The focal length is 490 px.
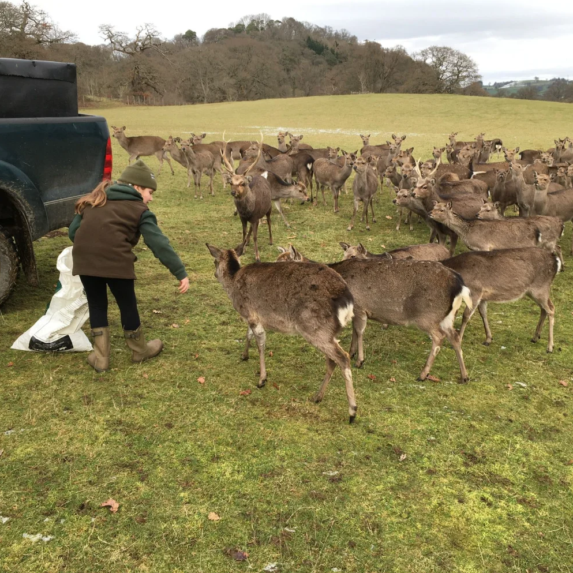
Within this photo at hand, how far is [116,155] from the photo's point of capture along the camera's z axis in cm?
2061

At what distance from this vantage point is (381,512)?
10.3 feet

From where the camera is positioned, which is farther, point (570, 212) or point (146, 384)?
point (570, 212)

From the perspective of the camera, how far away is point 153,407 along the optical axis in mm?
4186

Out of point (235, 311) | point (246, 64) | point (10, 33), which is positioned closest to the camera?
point (235, 311)

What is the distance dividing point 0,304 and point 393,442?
15.7ft

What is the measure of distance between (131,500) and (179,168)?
1736cm

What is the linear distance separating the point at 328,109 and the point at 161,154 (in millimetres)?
28926

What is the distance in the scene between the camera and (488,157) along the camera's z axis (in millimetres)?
17398

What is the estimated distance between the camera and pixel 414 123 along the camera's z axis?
3536 cm

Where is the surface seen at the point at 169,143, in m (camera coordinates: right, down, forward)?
(-3.80, -4.64, 15.91)

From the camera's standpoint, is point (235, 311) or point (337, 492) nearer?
point (337, 492)

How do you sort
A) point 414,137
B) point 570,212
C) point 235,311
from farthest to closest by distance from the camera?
point 414,137
point 570,212
point 235,311

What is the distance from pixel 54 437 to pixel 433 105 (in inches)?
1753

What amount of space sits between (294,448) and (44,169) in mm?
4076

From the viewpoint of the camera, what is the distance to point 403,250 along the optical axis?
648cm

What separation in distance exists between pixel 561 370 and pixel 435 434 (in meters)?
2.04

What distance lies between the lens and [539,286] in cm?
567

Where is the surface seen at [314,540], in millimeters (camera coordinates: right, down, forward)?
(169, 1517, 2917)

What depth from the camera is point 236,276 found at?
16.2 ft

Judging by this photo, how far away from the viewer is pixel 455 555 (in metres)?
2.85

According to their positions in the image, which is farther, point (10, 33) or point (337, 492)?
point (10, 33)

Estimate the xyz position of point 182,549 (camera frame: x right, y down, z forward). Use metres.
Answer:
(-0.60, 1.53, 2.83)
